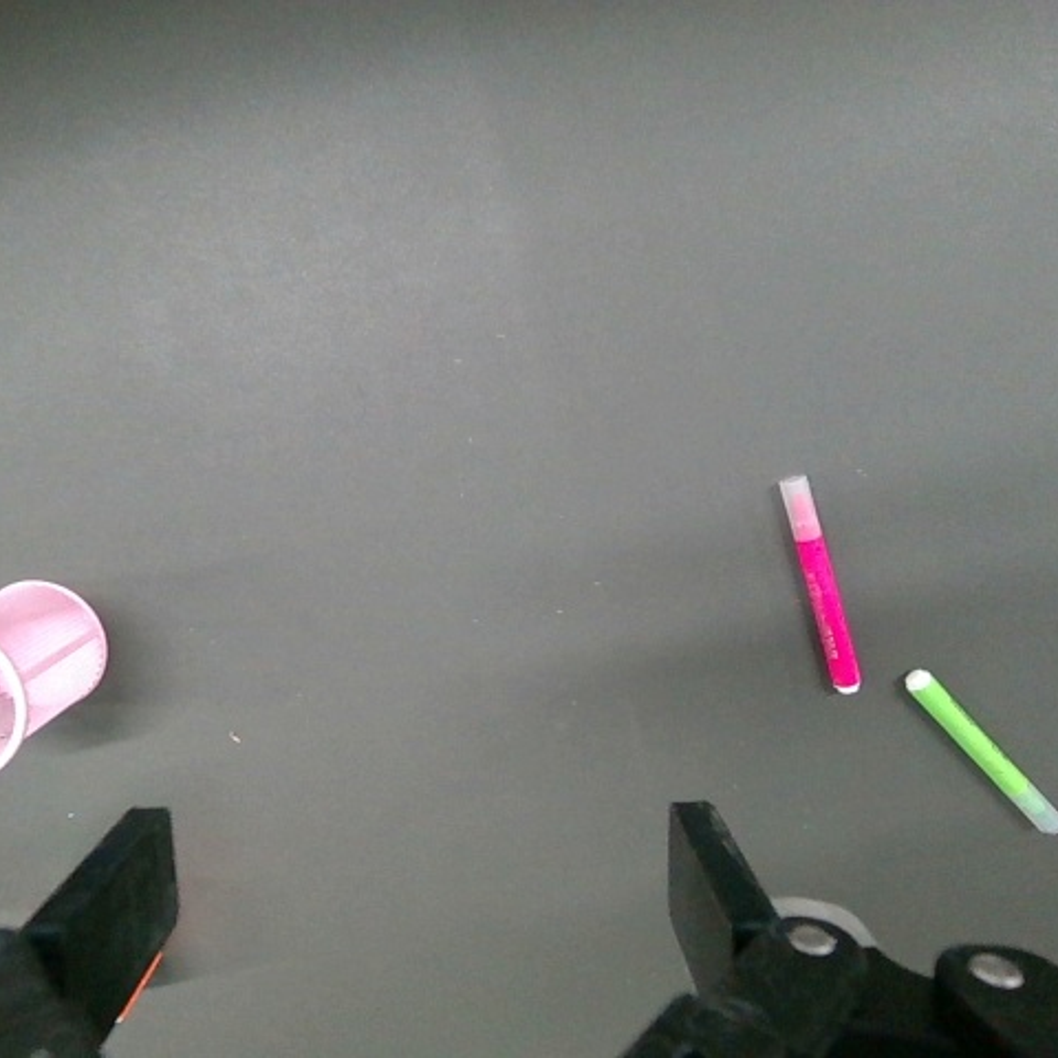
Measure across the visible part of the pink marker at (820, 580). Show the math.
Physical size ≈ 13.2 cm
Edge pixels: (793, 477), (850, 692)
Apparent size = √((850 − 793)² + (692 − 477)²) = 222 px
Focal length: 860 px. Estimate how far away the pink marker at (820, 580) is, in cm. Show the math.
Depth = focal length × physical size ÷ apparent size = 860 × 13.2 ÷ 222 = 51.1 cm
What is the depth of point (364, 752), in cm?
53.1
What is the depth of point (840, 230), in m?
0.459
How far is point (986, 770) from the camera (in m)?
0.508
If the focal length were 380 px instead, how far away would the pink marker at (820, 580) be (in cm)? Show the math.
Depth = focal length × physical size ÷ apparent size = 380 × 13.2 ÷ 222 = 22.6 cm
